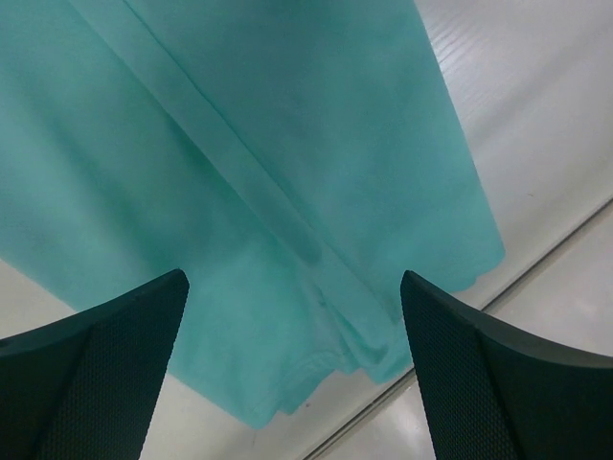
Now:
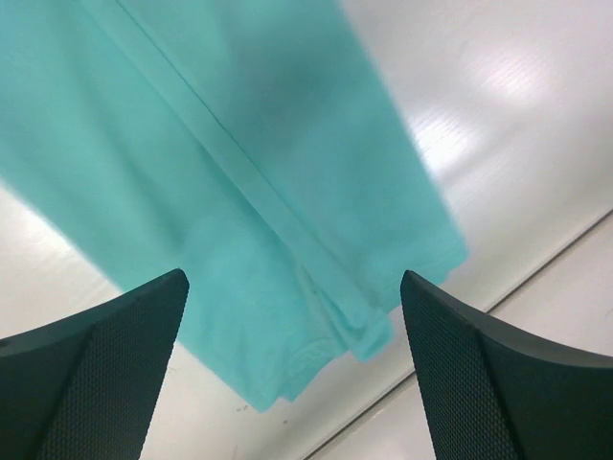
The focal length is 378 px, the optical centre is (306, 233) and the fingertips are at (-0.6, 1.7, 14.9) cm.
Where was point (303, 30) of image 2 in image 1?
out of view
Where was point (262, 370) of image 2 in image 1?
[257, 387]
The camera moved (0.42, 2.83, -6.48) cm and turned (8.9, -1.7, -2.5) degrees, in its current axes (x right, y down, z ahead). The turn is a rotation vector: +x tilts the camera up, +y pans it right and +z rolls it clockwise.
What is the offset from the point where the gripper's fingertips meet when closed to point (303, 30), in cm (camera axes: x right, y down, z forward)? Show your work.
In image 1: out of view, so can't triangulate
Depth ≈ 22.0 cm
Right of the camera ≈ -0.2 cm
Down from the camera ≈ -12.0 cm
Offset = (right, down, depth) - fingertips = (-0.2, -12.0, 22.0) - (-0.6, 1.7, 14.9) = (0.4, -13.7, 7.1) cm
Between the fingers? no
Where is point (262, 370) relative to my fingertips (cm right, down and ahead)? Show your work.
In image 1: (257, 387)
Lens distortion: small
Without the rotation = (257, 387) rotated by (-8.9, 1.7, 2.5) degrees = (256, 458)
Shift in y = 458 - 370 = 88 px
Pixels from centre = 458 - 233 = 225 px
Depth = (focal length × move down - pixels from centre × move ahead) / shift = (378 × 2.83 - 225 × (-6.48)) / 88 = (1069.74 - (-1458)) / 88 = 2527.74 / 88 = 28.7 cm
Right of the camera = (x - centre x) × depth / focal length = (262 - 306) × 28.7 / 378 = -3.3 cm
Down from the camera = (y - centre y) × depth / focal length = (370 - 233) × 28.7 / 378 = 10.4 cm
Offset = (right, down, depth) - fingertips = (-3.3, 10.4, 28.7) - (-0.6, 1.7, 14.9) = (-2.7, 8.7, 13.8) cm
Between the fingers? no
